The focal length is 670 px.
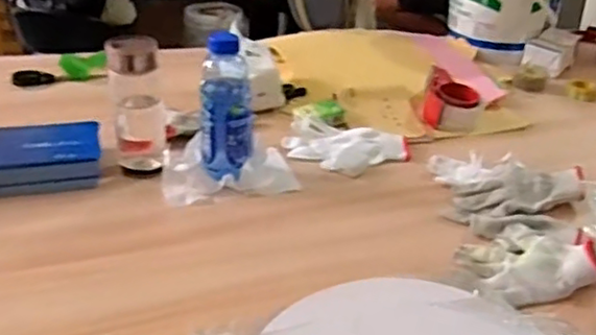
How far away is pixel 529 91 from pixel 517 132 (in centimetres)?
18.9

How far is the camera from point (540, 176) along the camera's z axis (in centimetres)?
92.8

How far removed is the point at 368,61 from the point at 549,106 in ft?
1.26

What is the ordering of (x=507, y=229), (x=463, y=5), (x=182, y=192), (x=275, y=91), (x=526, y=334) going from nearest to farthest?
(x=526, y=334), (x=507, y=229), (x=182, y=192), (x=275, y=91), (x=463, y=5)

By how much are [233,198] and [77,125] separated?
0.26 meters

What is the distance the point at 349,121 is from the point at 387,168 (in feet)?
0.49

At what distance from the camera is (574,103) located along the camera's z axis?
50.41 inches

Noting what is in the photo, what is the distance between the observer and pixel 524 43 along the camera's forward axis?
56.74 inches

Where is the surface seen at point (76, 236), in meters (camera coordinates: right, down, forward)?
(-0.262, 0.083, 0.848)

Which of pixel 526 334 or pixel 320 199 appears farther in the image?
pixel 320 199

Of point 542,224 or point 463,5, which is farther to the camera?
point 463,5

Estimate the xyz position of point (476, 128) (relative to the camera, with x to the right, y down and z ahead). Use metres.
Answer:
(0.311, -0.068, 1.144)

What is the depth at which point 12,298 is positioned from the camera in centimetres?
73.2

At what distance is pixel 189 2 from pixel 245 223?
191.9 centimetres

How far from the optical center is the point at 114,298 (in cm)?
75.5

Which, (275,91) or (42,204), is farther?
(275,91)

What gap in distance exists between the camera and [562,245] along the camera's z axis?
0.79 m

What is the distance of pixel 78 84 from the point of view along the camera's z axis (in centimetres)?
128.3

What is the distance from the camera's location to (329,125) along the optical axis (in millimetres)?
1110

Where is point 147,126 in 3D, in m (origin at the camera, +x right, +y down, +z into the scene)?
(-0.205, -0.056, 0.969)

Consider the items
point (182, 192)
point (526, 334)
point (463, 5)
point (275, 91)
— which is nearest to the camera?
point (526, 334)

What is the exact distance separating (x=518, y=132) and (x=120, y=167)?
666 millimetres

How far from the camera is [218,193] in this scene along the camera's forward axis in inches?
37.05
